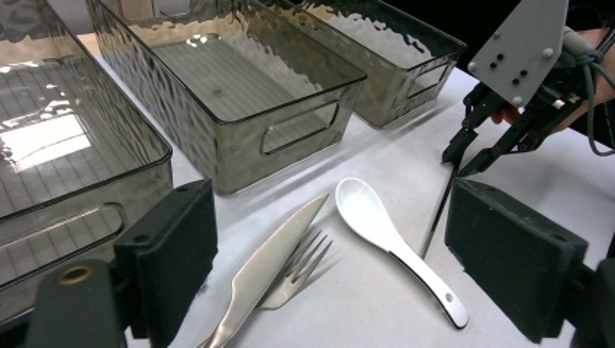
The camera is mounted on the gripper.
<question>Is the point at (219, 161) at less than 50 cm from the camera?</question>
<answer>Yes</answer>
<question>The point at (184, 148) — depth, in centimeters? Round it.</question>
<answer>Roughly 27 cm</answer>
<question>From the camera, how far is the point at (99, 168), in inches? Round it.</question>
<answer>Roughly 10 in</answer>
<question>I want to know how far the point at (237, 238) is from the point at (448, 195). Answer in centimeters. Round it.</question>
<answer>Roughly 21 cm</answer>
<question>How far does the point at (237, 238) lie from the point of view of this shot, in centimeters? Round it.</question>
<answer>Roughly 23 cm</answer>
